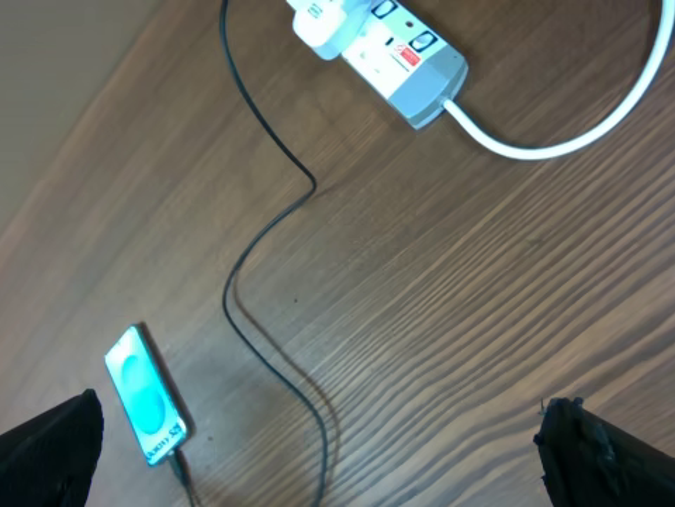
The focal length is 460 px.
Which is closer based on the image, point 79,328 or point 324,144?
point 324,144

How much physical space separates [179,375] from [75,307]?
212 millimetres

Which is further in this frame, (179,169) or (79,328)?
(79,328)

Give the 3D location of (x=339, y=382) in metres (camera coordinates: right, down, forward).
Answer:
(0.001, 0.112, 0.397)

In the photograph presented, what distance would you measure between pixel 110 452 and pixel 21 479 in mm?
536

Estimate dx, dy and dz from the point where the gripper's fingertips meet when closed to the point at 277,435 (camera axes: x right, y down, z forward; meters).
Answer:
(-0.052, 0.133, 0.323)

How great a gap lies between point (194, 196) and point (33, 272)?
1.079 ft

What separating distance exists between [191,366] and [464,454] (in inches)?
11.21

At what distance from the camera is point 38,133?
629mm

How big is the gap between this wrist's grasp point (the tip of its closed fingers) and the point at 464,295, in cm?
28.3

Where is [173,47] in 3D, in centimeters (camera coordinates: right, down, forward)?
(-20.9, -26.2, 56.9)

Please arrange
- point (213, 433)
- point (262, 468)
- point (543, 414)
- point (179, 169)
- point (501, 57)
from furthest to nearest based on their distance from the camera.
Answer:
point (179, 169)
point (213, 433)
point (262, 468)
point (501, 57)
point (543, 414)

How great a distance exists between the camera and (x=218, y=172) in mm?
500

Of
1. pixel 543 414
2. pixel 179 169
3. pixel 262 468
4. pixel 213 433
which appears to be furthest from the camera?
pixel 179 169

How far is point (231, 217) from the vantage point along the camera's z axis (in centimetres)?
48.2

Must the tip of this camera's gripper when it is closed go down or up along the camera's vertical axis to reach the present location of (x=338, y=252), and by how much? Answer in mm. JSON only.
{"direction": "up", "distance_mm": 35}

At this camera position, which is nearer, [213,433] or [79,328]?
[213,433]

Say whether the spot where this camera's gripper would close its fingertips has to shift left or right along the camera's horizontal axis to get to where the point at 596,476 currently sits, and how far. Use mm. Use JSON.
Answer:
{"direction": "right", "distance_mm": 47}

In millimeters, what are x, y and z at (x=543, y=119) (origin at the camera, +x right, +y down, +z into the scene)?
(156, -102, 349)

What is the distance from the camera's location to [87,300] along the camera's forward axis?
57.6 cm

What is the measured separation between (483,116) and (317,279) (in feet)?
0.650

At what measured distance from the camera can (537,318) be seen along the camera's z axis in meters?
0.333

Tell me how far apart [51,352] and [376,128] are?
52.1cm

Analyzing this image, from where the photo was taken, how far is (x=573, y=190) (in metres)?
0.334

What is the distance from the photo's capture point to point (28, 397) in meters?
0.609

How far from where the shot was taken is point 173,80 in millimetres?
560

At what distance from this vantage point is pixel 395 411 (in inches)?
14.59
